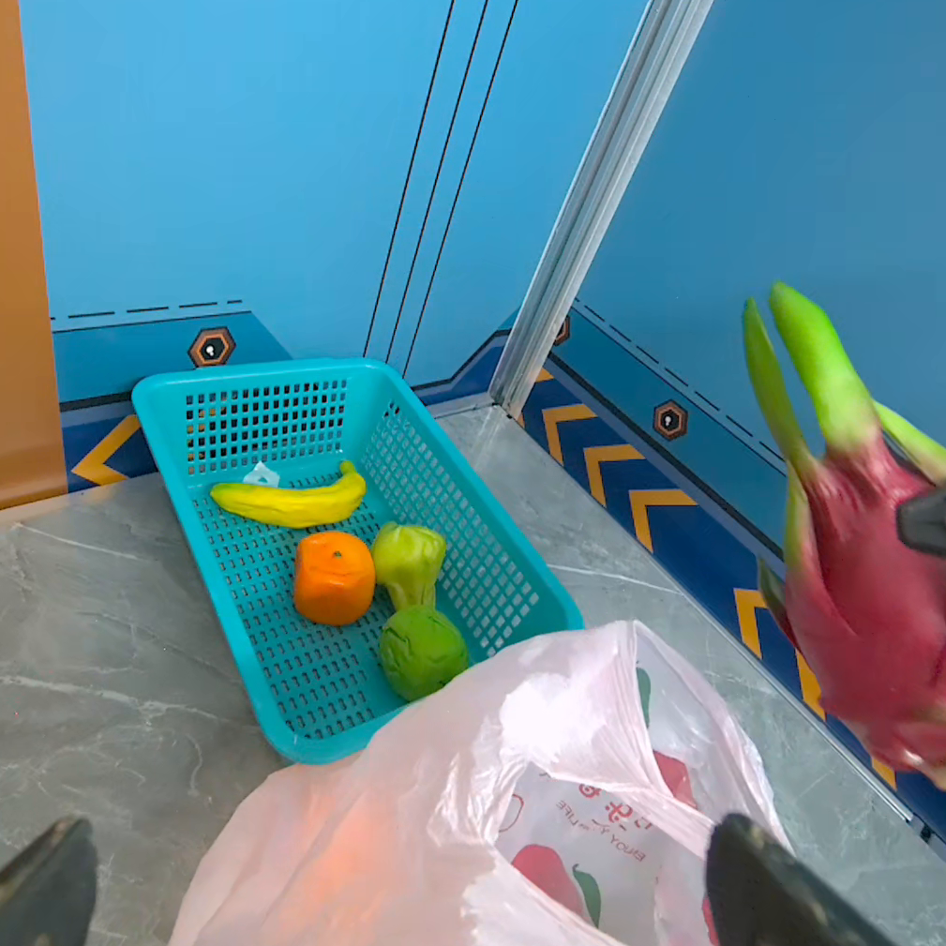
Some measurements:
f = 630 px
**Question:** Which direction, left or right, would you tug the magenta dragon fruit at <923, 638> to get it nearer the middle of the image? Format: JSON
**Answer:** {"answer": "left"}

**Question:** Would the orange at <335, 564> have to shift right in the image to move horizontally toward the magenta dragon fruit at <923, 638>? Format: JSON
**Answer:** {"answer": "yes"}

